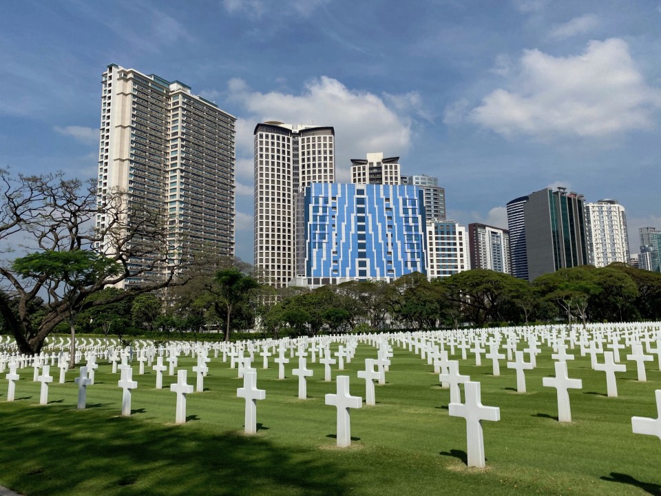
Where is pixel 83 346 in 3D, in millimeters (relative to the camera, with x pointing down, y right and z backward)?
(8085, -20339, -38438)

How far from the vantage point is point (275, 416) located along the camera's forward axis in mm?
8867

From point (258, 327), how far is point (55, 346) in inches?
1472

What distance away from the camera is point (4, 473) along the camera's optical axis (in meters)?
5.79

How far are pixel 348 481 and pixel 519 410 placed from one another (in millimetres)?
5001

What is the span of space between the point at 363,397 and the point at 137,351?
20031 mm

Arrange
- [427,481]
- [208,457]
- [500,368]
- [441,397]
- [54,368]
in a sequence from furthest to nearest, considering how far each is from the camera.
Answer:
[54,368]
[500,368]
[441,397]
[208,457]
[427,481]

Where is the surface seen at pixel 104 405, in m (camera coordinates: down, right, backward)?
(3.69, -5.30, -10.94)

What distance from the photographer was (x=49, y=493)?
16.4 ft

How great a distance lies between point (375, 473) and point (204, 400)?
6.95 meters

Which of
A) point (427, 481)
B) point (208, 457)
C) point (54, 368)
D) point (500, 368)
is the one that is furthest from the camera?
point (54, 368)

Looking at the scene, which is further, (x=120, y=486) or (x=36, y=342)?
(x=36, y=342)

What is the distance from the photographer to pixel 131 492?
4906 mm

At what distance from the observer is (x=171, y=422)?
8.55 metres

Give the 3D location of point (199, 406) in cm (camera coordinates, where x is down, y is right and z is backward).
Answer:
(349, -289, -1027)

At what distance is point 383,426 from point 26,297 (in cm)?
2665

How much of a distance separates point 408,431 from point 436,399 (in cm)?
327

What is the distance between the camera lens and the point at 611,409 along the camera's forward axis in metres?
8.61

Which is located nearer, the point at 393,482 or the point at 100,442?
the point at 393,482

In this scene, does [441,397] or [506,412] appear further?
[441,397]

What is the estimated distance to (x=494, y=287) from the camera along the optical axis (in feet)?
192

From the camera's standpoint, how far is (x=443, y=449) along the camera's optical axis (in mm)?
6156

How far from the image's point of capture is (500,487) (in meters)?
4.71
